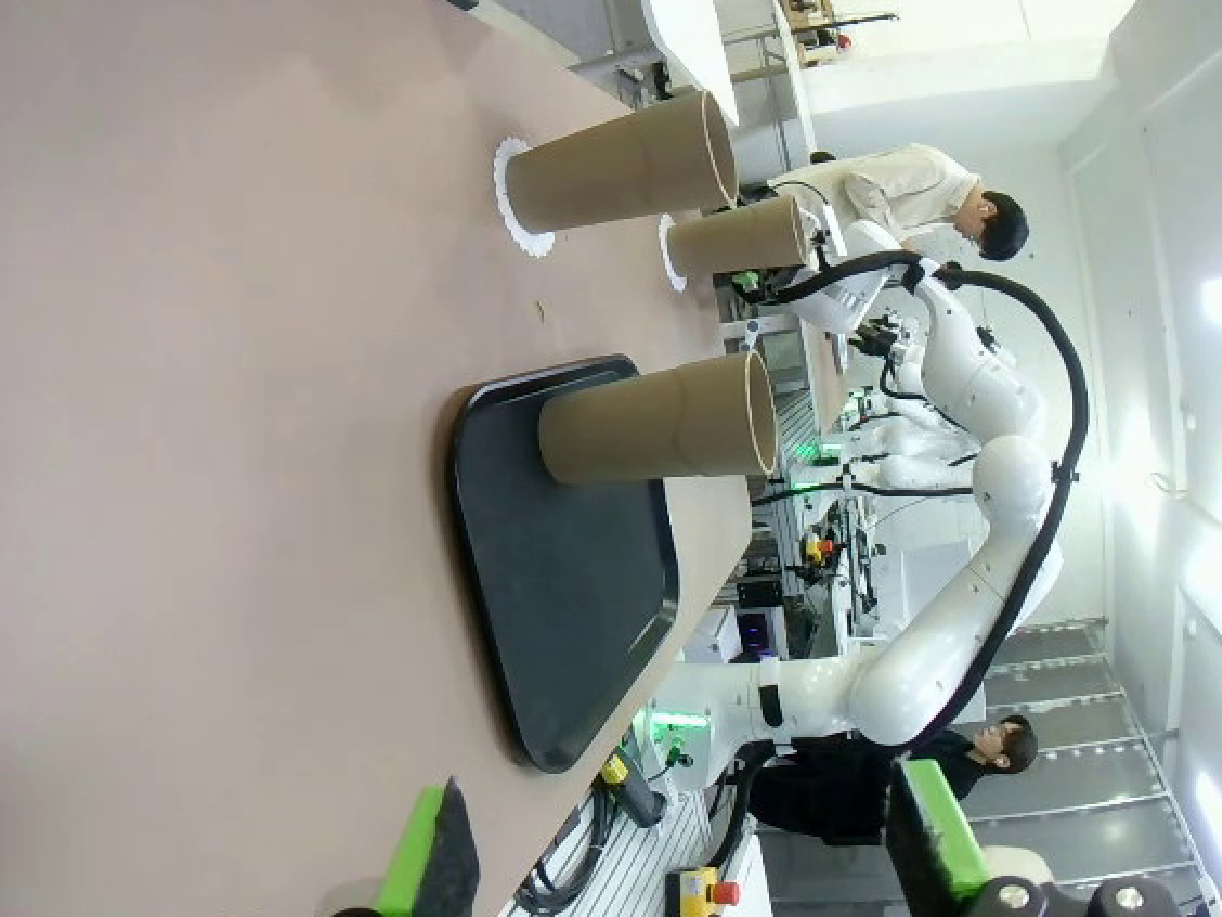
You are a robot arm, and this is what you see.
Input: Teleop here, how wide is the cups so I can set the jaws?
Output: 7.1cm
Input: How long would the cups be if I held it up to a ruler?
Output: 17.2cm
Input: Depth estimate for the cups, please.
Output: 51.4cm
